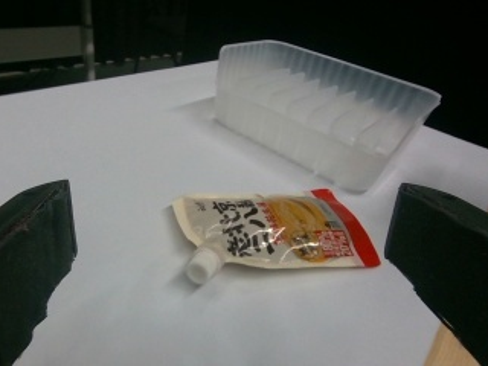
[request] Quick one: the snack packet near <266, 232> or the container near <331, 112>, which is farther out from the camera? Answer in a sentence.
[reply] Between the container near <331, 112> and the snack packet near <266, 232>, the object deeper in the scene is the container.
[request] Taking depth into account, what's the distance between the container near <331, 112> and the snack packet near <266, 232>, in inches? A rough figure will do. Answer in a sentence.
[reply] Between the container near <331, 112> and the snack packet near <266, 232>, the distance is 7 in.
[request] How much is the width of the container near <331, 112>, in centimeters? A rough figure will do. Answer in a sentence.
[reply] The container near <331, 112> measures 22 cm across.
